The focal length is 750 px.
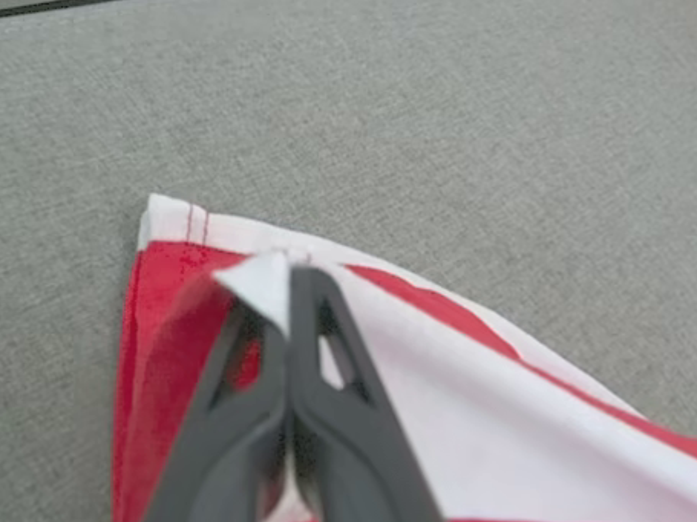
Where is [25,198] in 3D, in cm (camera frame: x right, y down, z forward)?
(-8.9, -1.7, 20.1)

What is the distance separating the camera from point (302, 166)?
260 mm

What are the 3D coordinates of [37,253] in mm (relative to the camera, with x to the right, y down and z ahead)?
(-84, -1, 200)

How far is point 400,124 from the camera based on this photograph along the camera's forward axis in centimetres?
29.3

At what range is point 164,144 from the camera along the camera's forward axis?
0.23 m

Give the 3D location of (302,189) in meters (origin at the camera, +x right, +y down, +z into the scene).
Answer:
(-0.016, -0.024, 0.258)

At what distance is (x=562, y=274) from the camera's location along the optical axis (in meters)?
0.30

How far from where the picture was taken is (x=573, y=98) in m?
0.36

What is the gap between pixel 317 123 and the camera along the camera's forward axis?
0.876ft

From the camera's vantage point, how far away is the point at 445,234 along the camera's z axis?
0.921ft

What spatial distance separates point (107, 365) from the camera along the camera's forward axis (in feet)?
0.65

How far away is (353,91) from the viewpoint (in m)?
0.28

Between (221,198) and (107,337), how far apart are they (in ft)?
0.20
